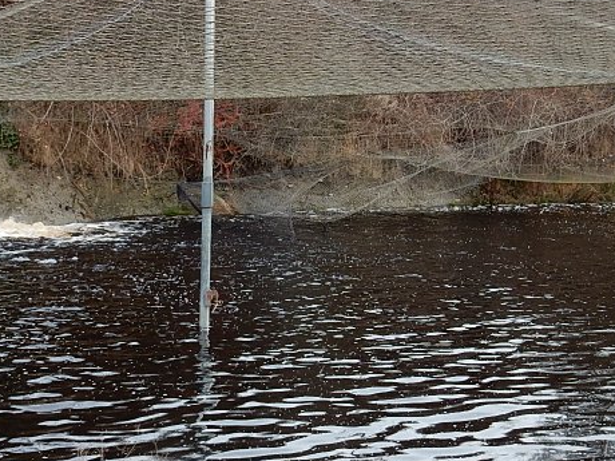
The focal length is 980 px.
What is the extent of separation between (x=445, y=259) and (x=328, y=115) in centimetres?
621

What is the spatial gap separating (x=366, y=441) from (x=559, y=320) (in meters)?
3.82

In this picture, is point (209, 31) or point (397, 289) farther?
point (397, 289)

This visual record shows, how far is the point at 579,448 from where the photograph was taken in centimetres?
502

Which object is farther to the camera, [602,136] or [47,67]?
[602,136]

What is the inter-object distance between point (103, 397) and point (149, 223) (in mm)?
9753

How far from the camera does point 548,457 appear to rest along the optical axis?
4.88 metres

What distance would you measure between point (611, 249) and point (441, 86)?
216 inches

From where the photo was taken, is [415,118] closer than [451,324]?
No

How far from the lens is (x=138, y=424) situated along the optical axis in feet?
18.3

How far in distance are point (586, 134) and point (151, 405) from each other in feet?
44.6

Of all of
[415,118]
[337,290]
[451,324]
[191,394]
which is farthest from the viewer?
[415,118]

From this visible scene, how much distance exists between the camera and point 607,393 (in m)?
6.08

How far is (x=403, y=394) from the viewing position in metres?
6.16

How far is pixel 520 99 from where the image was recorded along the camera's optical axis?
1776 centimetres

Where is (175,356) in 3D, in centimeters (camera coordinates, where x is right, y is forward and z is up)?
(-95, 718, -90)

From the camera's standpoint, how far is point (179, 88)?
771 cm

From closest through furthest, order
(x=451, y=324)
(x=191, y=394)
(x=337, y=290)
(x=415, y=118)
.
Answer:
(x=191, y=394) → (x=451, y=324) → (x=337, y=290) → (x=415, y=118)

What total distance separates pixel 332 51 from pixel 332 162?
33.4 ft

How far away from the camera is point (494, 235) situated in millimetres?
14405

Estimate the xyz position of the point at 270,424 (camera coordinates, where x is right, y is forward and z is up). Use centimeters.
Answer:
(-20, 558, -109)

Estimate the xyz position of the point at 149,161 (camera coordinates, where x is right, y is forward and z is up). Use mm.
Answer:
(-2845, 17629, 1255)

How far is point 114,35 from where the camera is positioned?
6.37 m
